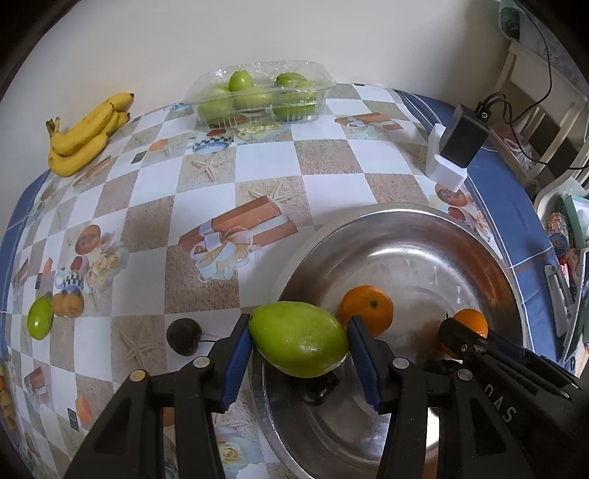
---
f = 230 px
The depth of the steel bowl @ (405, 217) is 17 centimetres.
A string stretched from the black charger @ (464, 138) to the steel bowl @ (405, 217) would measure 13 centimetres.
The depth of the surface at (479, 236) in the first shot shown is 16 centimetres.
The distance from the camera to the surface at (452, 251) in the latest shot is 17 centimetres.
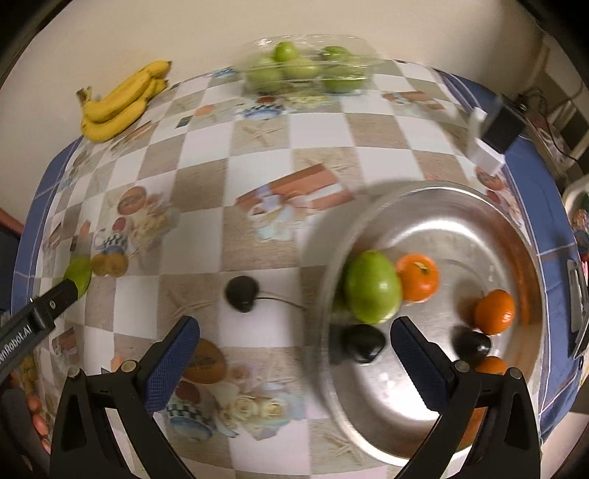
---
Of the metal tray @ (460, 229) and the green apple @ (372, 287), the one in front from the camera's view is the green apple.
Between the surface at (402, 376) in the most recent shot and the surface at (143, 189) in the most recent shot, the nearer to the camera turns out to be the surface at (402, 376) in the most recent shot.
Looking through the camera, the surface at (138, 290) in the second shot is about 18 centimetres away.
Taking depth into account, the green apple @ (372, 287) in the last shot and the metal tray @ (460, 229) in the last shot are 12 centimetres apart.
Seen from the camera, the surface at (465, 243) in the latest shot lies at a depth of 17 centimetres.
